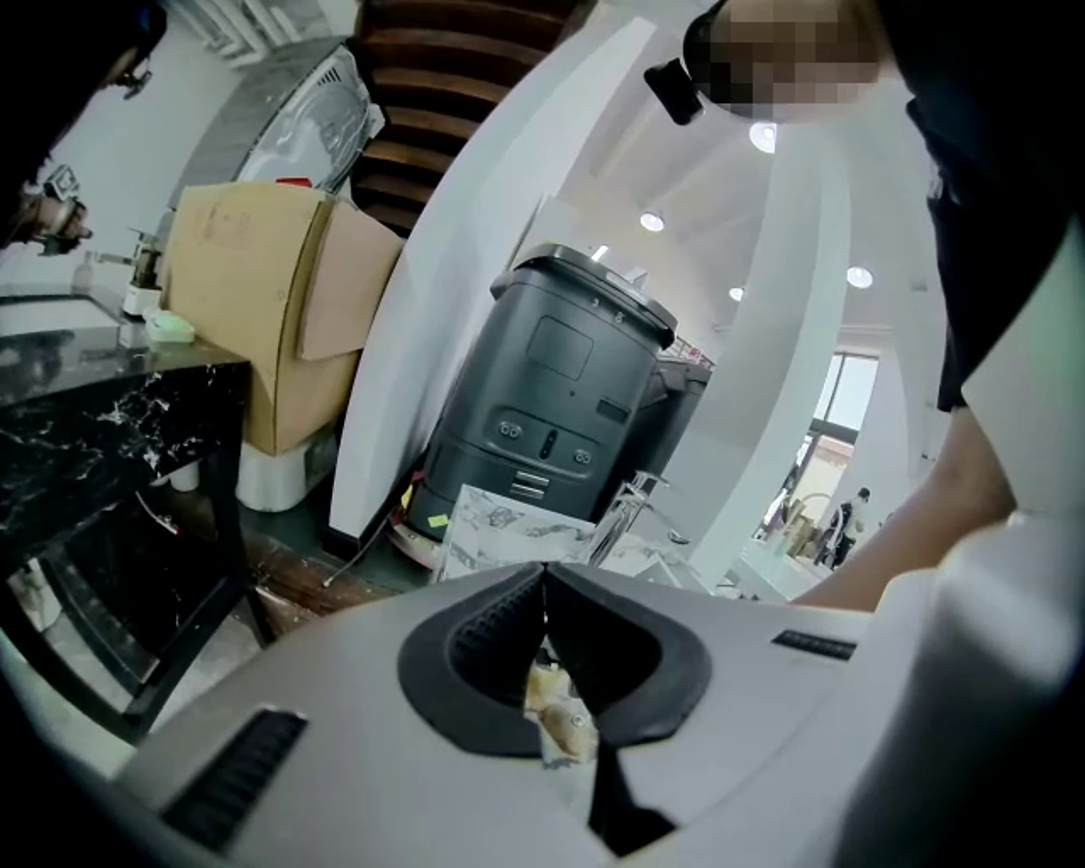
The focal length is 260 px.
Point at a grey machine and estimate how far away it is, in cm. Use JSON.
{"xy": [536, 422], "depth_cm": 68.3}
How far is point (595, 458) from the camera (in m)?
0.765
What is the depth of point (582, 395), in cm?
69.2
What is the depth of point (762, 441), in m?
0.467
